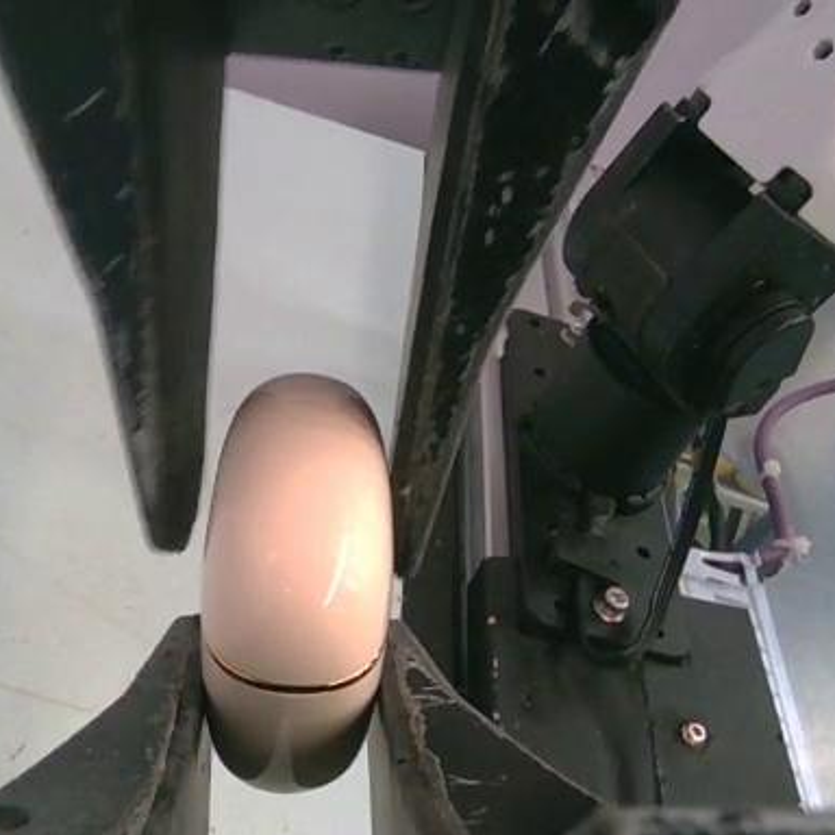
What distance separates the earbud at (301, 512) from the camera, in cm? 10.9
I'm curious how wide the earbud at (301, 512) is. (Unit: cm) 2.2
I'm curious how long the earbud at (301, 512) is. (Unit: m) 0.052
